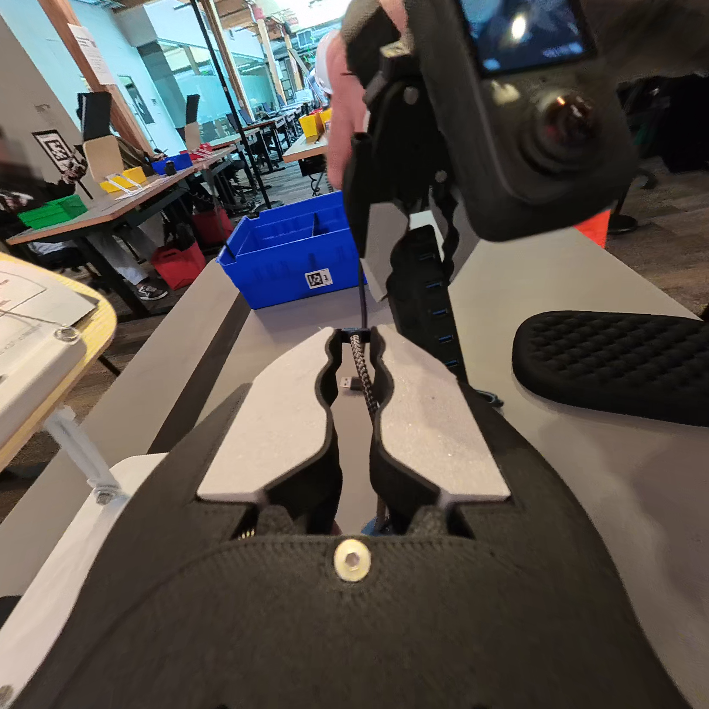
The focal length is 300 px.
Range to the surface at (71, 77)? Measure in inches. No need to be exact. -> 184 inches
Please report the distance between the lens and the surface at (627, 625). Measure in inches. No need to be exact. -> 2 inches
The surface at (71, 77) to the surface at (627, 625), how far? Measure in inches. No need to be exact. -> 306 inches
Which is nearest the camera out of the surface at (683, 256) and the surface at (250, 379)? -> the surface at (250, 379)
